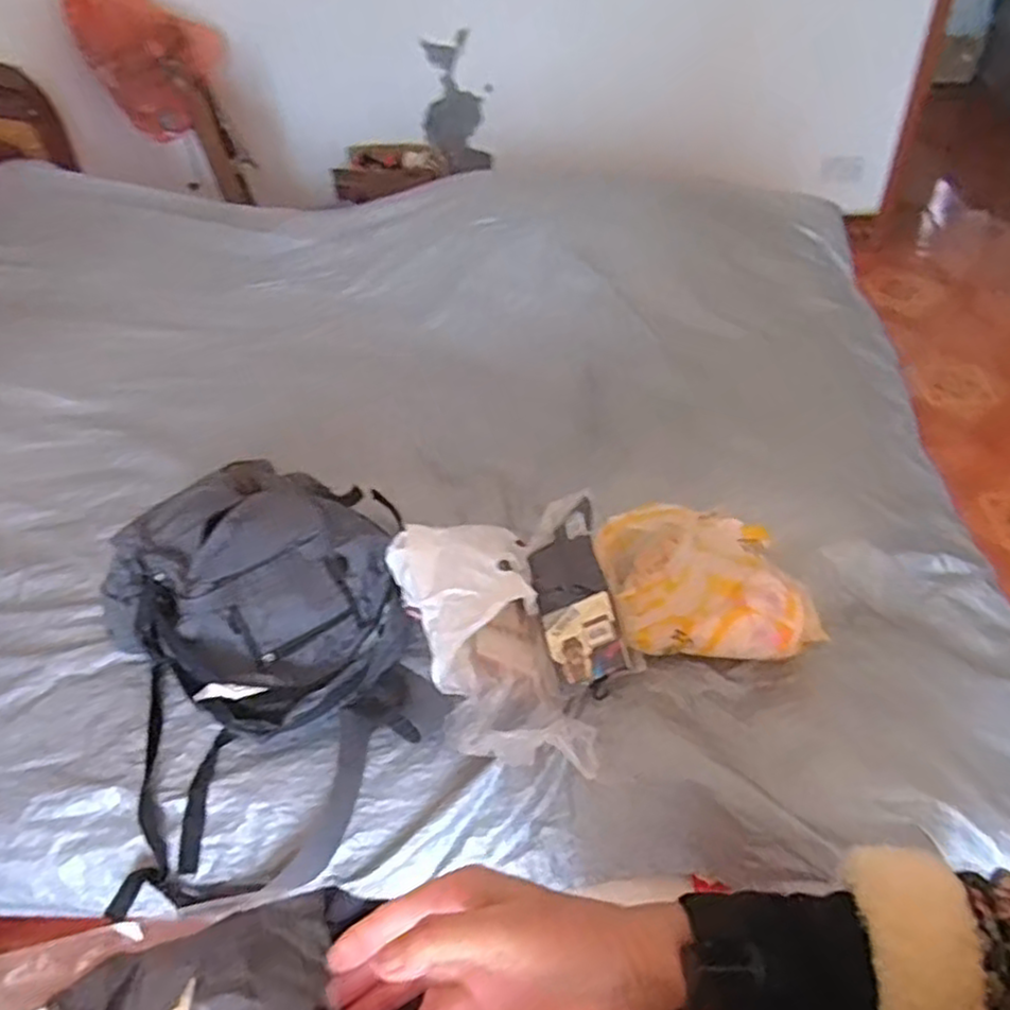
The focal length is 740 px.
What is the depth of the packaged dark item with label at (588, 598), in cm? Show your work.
Opposite edges: (545, 509), (605, 693)
Real size ≈ 22.2 cm
Size in the image = √((605 − 545)² + (693 − 509)²) = 194 px
Depth = focal length × real size ÷ size in the image = 740 × 22.2 ÷ 194 = 84.7 cm
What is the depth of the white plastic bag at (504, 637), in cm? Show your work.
Opposite edges: (409, 525), (591, 778)
Real size ≈ 35.1 cm
Size in the image = √((591 − 409)² + (778 − 525)²) = 312 px
Depth = focal length × real size ÷ size in the image = 740 × 35.1 ÷ 312 = 83.2 cm
